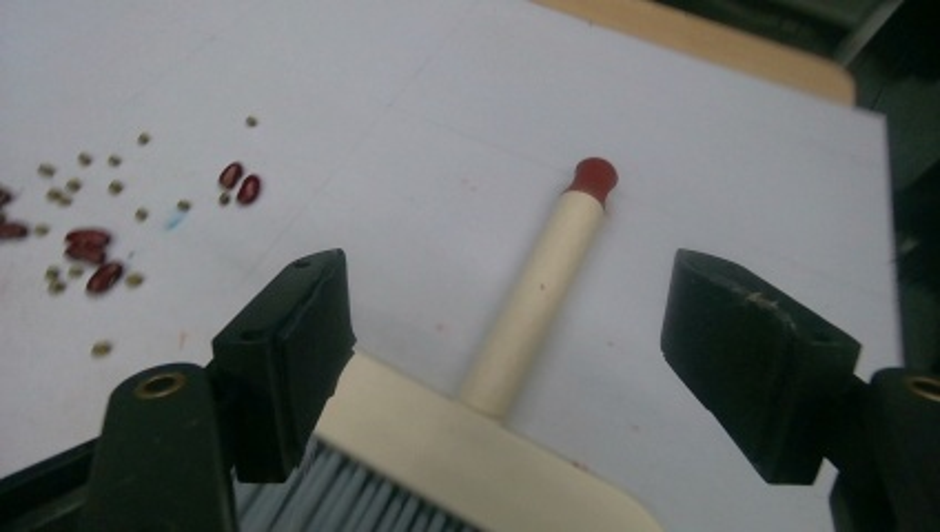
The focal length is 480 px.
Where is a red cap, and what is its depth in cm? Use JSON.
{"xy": [595, 174], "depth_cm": 25.1}
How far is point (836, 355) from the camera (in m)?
0.07
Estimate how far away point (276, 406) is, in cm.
6.9
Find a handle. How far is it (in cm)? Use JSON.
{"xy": [495, 380], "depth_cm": 19.2}
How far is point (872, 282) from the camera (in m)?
0.25
